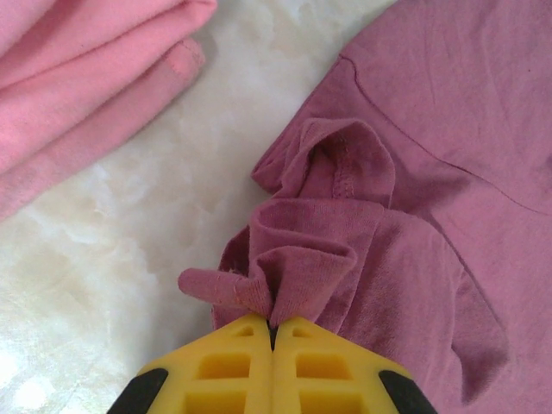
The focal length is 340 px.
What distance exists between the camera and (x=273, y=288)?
93 mm

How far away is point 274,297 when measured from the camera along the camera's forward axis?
0.091 metres

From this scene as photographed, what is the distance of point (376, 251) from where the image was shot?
0.144 m

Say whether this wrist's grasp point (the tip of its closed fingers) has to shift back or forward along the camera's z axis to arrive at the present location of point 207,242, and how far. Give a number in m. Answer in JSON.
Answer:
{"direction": "forward", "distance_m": 0.050}

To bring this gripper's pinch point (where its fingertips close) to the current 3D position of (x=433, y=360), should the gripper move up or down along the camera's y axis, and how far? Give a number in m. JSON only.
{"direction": "down", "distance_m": 0.035}

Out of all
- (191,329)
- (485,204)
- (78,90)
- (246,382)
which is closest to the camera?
(246,382)

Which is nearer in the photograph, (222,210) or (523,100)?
(222,210)

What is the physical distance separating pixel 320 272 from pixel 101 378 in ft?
0.340

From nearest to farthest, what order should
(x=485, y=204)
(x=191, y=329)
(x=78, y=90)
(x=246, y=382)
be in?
(x=246, y=382), (x=78, y=90), (x=191, y=329), (x=485, y=204)

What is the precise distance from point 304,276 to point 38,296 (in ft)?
0.342

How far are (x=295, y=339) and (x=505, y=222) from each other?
0.166m

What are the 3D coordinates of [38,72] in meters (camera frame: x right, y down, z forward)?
(-0.070, -0.041, 0.101)

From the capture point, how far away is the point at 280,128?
0.496 ft

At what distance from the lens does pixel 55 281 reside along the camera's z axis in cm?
12.8

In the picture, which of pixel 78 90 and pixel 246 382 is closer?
pixel 246 382

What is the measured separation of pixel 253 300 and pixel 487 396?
0.177m

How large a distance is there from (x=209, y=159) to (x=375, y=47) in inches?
3.77

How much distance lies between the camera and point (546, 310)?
198 millimetres

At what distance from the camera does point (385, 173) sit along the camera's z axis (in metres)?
0.149

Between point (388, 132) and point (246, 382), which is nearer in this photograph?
point (246, 382)

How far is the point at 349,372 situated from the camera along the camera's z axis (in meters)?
0.066

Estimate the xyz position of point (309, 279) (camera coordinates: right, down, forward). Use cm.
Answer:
(1.0, 1.9, 9.1)

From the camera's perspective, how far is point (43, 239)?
0.126m

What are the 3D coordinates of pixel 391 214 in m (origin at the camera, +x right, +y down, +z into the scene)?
(0.052, 0.002, 0.147)

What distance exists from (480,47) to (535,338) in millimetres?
168

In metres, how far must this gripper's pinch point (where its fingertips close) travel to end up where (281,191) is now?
0.056

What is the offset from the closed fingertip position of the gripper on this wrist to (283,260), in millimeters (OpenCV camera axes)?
(3, -20, 2)
